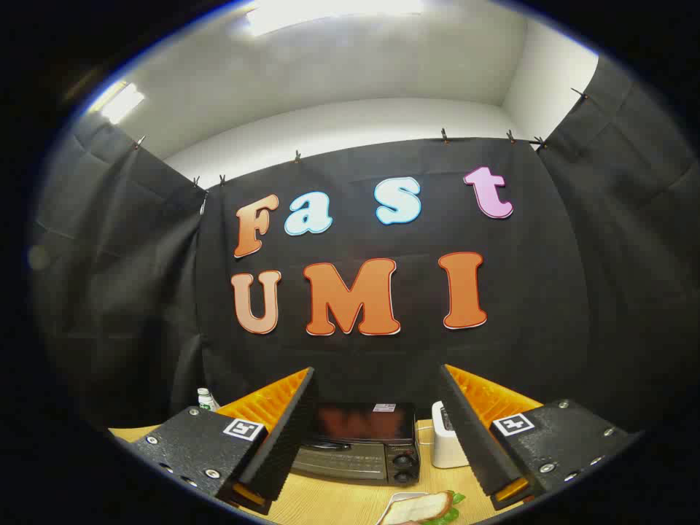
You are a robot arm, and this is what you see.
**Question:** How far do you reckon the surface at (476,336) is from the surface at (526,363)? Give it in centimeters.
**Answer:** 22.8 cm.

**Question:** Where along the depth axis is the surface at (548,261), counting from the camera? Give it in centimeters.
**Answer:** 64.0 cm.

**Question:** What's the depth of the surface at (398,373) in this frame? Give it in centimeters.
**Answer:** 67.9 cm.

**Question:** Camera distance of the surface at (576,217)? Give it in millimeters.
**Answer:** 605 mm.

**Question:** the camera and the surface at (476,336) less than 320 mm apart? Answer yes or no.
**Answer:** No.

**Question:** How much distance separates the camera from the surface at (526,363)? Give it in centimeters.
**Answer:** 56.4 cm.

